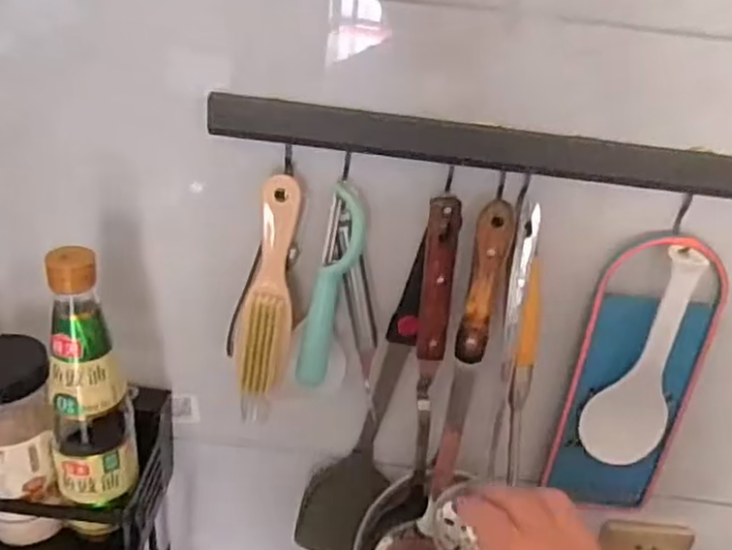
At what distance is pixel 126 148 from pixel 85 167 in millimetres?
35

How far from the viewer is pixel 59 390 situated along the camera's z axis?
0.493 metres

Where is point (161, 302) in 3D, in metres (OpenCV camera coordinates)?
(-0.174, 0.023, 0.595)

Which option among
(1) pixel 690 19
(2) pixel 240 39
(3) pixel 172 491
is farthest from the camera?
(3) pixel 172 491

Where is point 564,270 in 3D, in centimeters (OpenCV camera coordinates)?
(15.4, -0.3, 54.5)

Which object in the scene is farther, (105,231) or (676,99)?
(105,231)

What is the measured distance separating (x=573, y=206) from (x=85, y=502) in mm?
436

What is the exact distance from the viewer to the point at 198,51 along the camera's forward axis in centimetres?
53.3

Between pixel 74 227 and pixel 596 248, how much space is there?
1.341 feet

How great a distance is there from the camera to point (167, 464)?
2.108 feet

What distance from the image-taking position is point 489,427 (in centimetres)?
56.7

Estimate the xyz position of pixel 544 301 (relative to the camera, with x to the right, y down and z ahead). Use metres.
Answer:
(0.142, 0.021, 0.556)

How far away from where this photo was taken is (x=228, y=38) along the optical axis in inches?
21.03

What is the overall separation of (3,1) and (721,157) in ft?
1.730

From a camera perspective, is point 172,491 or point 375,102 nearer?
point 375,102

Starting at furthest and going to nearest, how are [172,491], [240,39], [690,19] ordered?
[172,491] → [240,39] → [690,19]

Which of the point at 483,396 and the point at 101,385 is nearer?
the point at 101,385

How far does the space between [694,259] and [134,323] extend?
17.37 inches

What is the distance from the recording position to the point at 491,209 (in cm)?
50.6

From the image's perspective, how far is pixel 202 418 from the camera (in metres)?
0.645

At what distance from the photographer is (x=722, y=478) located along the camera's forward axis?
2.175ft

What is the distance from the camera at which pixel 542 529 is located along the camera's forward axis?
44.8 centimetres

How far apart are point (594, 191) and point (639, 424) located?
7.98 inches
